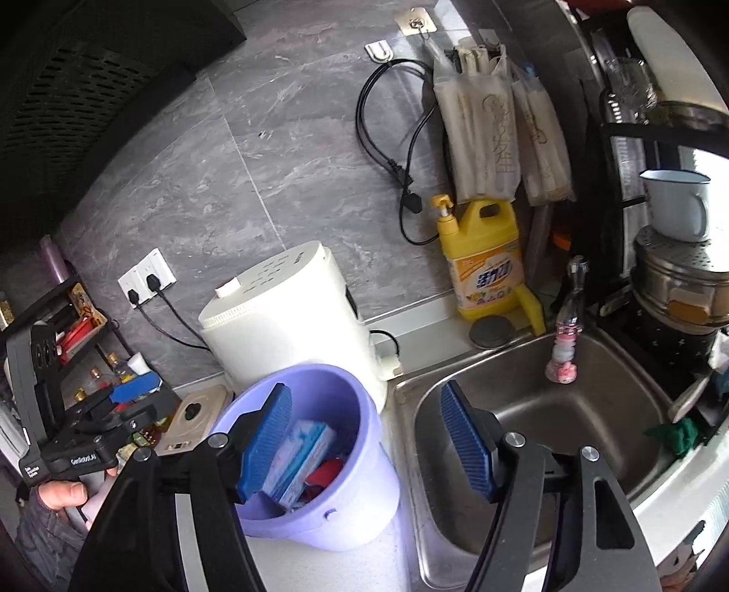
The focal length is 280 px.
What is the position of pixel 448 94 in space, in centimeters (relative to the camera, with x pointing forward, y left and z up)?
(32.4, -12.9, 33.7)

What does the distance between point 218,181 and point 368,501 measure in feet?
1.751

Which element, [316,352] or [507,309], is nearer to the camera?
[316,352]

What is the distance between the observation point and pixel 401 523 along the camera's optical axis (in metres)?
0.254

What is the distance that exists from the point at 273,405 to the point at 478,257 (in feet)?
1.382

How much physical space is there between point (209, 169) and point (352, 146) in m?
0.266

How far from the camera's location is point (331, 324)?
329mm

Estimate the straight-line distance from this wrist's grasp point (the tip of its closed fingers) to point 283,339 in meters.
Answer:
0.203

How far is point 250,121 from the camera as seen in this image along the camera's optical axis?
1.232 ft

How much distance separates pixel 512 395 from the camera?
0.465 m

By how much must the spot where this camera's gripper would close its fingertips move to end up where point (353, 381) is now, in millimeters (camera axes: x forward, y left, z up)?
(126, 12, -29)

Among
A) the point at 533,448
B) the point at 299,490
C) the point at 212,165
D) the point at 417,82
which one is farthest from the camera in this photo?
the point at 212,165

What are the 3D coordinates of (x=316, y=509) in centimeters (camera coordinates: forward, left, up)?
(15.3, 3.3, -13.4)

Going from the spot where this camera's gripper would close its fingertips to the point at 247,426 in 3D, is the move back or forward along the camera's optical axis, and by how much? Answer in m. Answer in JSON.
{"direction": "back", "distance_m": 0.043}

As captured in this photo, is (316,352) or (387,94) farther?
(387,94)

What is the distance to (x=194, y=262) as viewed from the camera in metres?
0.490

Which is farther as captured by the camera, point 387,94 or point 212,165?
point 212,165

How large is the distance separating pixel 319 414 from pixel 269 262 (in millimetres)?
251

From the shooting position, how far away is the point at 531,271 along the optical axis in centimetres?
47.8

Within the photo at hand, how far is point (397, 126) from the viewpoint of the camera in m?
0.396

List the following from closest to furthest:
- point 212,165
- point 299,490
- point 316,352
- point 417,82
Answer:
point 299,490
point 316,352
point 417,82
point 212,165

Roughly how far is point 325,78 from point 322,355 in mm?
448

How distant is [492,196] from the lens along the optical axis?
389 mm

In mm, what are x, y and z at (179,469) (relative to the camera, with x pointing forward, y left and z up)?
(61, 56, -48)

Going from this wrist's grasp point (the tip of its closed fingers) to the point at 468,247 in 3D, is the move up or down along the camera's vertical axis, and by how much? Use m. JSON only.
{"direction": "up", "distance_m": 0.140}

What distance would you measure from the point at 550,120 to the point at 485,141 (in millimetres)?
136

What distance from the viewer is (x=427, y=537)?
0.226 meters
